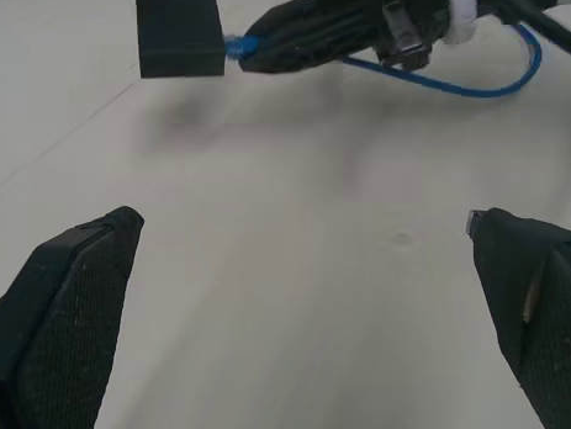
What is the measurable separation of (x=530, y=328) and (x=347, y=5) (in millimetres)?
200

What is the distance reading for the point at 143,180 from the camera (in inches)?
10.66

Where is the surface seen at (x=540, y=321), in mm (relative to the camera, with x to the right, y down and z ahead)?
(40, 17, 79)

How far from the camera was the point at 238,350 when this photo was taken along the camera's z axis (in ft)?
0.67

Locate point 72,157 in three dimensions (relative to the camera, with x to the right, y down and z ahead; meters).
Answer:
(-0.128, -0.034, 0.284)

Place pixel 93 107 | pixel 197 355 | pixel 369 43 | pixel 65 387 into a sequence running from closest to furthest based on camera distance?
pixel 65 387
pixel 197 355
pixel 369 43
pixel 93 107

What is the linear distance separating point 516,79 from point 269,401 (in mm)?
265

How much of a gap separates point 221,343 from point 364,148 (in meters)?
0.14

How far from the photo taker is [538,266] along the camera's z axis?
0.08 meters

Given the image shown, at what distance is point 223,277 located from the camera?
22.7 centimetres

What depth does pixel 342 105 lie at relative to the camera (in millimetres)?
309

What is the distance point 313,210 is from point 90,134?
0.15m

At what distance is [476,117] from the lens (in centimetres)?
30.0

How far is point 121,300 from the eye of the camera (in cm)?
9.1

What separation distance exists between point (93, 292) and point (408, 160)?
0.748ft

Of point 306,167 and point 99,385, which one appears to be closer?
point 99,385

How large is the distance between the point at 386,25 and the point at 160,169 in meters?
0.14

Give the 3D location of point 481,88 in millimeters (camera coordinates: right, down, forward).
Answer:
(128, -83, 319)

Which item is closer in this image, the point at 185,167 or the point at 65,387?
the point at 65,387

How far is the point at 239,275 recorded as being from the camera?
22.8cm

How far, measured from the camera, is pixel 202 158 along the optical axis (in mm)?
281

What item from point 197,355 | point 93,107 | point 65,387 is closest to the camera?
point 65,387

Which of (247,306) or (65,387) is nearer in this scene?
(65,387)
